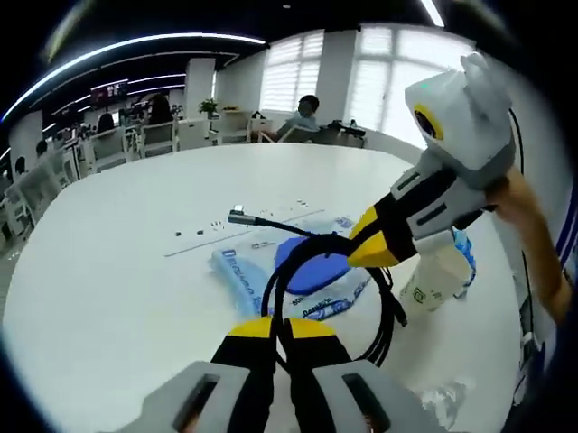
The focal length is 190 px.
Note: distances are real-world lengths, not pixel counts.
distance from the point at column 332, row 125 to the point at column 232, row 262 is roughly 2.524m
Straight-line distance, the point at column 206, row 315 to the point at column 243, row 316: 0.038m.
The camera is separated from the point at column 243, row 316 by 0.173m.
Between the point at column 235, row 365 and the point at column 332, row 125, the more distant from the lens is the point at column 332, row 125.
From where the picture was taken, the point at column 267, row 128 is about 2.778m away.
The depth at the point at column 232, row 262 is 0.220m.
Comparing the point at column 229, row 268 with the point at column 206, row 315, the nearer to the camera is the point at column 206, row 315.
